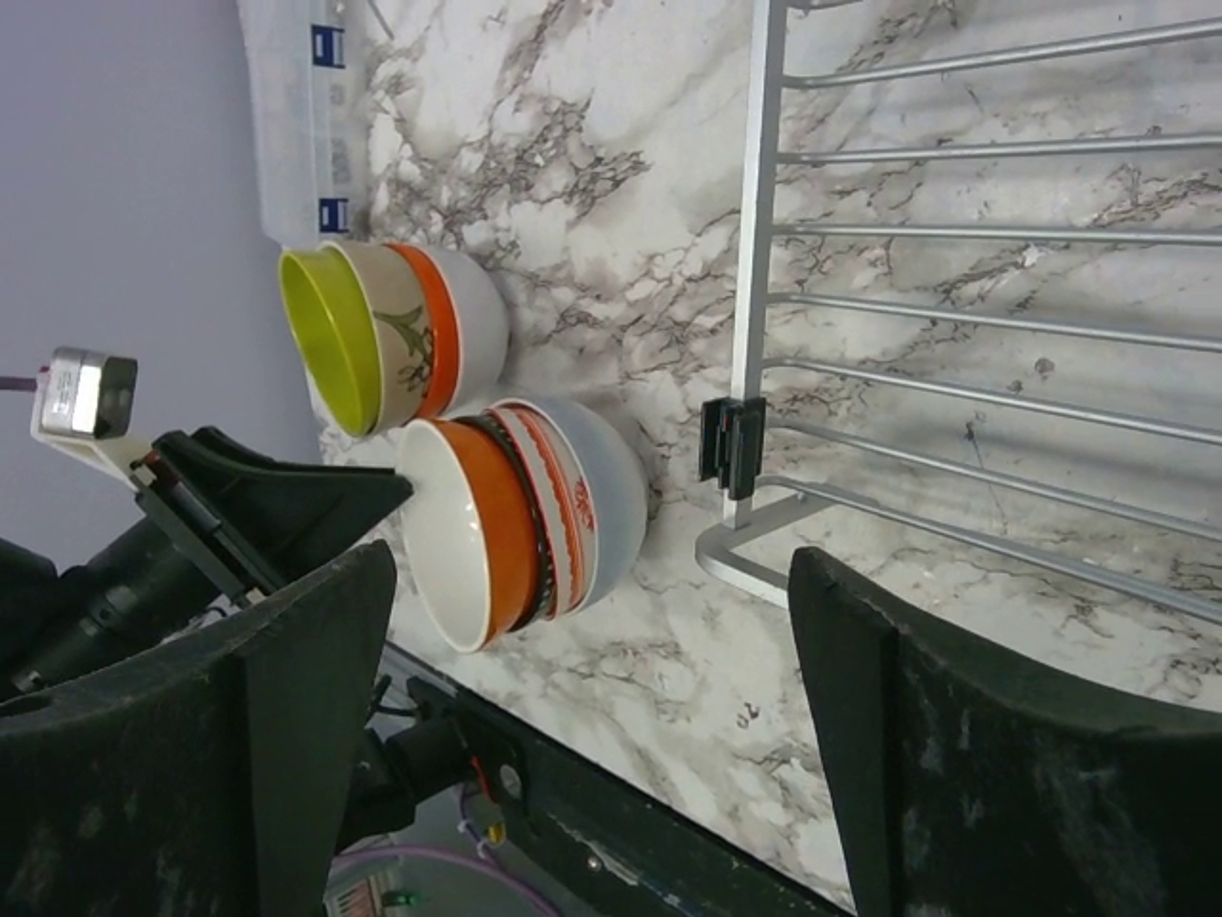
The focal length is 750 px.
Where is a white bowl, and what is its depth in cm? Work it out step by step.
Pixel: (482, 316)
Opposite edges: (458, 252), (482, 395)
Span in the image = √((482 - 458)² + (395 - 252)²) = 145 px
Physical span ≈ 8.9 cm
Depth = focal length · physical span / span in the image = 750 · 8.9 / 145 = 46.0 cm
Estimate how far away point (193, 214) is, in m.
0.757
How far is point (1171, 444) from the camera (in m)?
0.231
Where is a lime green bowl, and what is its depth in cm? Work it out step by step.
Pixel: (319, 291)
Opposite edges: (304, 250), (369, 429)
Span in the image = √((369 - 304)² + (429 - 250)²) = 190 px
Physical span ≈ 10.5 cm
Depth = focal length · physical span / span in the image = 750 · 10.5 / 190 = 41.4 cm
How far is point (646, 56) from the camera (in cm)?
35.6
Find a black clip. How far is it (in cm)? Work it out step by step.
Pixel: (732, 425)
Opposite edges: (729, 493), (734, 400)
Span in the image = √((734 - 729)² + (493 - 400)²) = 93 px
Physical span ≈ 3.2 cm
Depth = focal length · physical span / span in the image = 750 · 3.2 / 93 = 25.8 cm
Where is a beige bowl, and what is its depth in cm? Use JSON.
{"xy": [388, 281], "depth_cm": 41.4}
